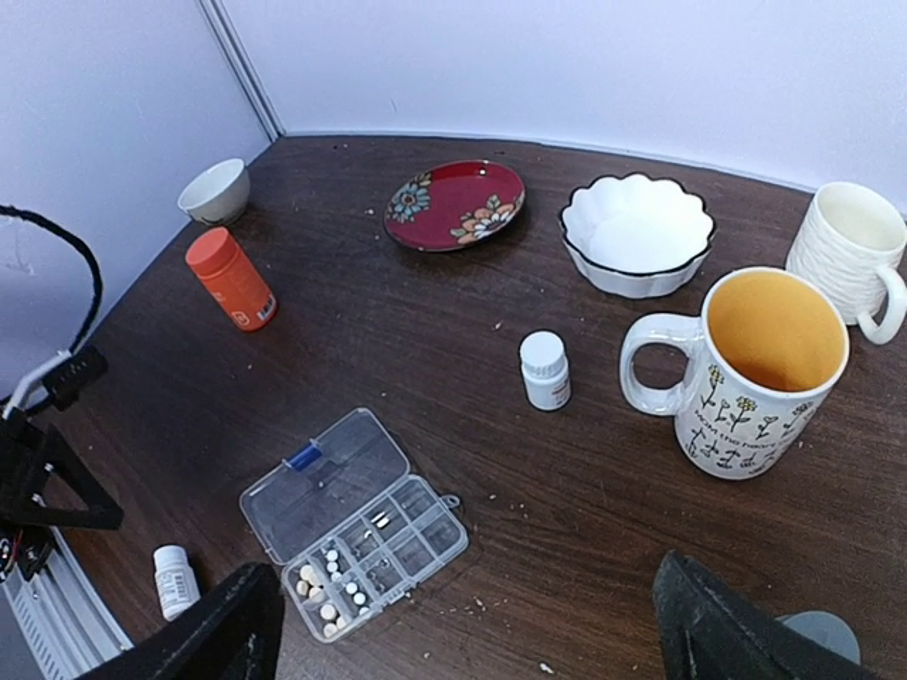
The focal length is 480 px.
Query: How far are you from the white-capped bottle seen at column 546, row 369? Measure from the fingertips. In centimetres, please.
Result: 23.0
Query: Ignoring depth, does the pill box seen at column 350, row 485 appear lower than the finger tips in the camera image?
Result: No.
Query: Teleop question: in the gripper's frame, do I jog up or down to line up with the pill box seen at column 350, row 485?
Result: down
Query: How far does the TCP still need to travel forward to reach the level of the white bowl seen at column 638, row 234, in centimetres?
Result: 36.6
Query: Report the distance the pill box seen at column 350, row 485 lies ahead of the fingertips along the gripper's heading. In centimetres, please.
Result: 20.4
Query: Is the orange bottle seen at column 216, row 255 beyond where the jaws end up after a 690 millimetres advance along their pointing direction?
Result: No.
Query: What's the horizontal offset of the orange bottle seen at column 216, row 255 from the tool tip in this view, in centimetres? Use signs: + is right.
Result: -23.2
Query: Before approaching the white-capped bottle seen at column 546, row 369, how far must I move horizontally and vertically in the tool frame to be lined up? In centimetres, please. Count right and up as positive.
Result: (5.4, -5.8)
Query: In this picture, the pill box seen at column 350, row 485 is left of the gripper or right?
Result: left
